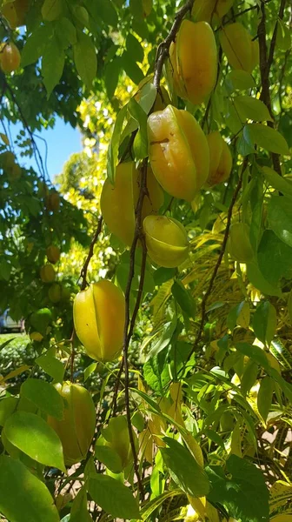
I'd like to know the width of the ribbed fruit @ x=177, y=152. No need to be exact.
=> ~0.06 m
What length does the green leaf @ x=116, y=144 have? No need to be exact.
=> ~0.08 m
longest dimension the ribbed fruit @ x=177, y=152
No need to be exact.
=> ~0.09 m
